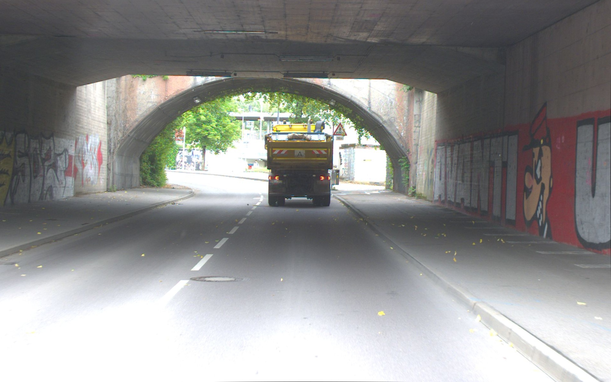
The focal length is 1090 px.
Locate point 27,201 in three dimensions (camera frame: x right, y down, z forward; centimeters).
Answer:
(-853, 46, 3371)

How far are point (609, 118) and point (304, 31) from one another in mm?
8465

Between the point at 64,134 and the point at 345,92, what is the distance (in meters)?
16.9

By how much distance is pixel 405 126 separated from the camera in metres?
51.3

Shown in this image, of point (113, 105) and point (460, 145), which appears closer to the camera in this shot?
point (460, 145)

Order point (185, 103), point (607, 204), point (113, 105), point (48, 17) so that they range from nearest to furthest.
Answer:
point (607, 204) → point (48, 17) → point (113, 105) → point (185, 103)

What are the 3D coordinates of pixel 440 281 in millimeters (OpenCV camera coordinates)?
(1966, 1350, 15628)

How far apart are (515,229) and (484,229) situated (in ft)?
2.53

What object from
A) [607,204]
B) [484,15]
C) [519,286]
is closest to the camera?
[519,286]

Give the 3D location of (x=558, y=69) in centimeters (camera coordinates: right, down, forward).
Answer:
(555, -255, 2374)

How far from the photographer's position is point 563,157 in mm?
23059

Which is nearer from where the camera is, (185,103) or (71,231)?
(71,231)

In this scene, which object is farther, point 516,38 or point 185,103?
point 185,103

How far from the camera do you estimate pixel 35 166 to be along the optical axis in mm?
34506

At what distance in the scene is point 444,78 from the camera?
3681cm

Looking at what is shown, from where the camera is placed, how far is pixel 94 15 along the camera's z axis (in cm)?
2329

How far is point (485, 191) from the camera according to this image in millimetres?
33025

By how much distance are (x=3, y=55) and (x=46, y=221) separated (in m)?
5.09

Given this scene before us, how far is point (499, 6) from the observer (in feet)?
68.1

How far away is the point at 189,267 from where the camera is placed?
57.2 ft

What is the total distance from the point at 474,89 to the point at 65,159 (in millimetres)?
14497

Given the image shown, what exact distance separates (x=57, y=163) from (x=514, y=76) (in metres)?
16.6

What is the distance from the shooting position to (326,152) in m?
41.9
